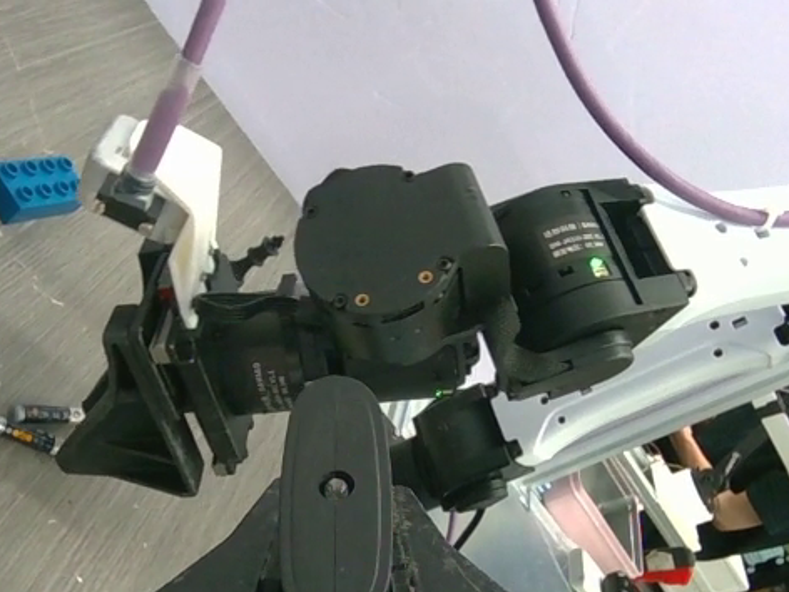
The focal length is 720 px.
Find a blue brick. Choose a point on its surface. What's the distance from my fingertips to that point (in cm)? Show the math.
Where the fingertips would meet: at (333, 492), depth ≈ 14.9 cm
Blue brick: at (32, 184), depth ≈ 44.2 cm
Ahead = object depth - fingertip depth = 44.2 - 14.9 = 29.3 cm
Right of the fingertips ≈ -19.2 cm
Down from the fingertips ≈ -15.3 cm
Straight-line distance = √(ahead² + right² + down²) = √(29.3² + (-19.2)² + (-15.3)²) = 38.2 cm
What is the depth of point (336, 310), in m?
0.24
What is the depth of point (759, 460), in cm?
147.1
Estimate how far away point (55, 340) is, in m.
0.43
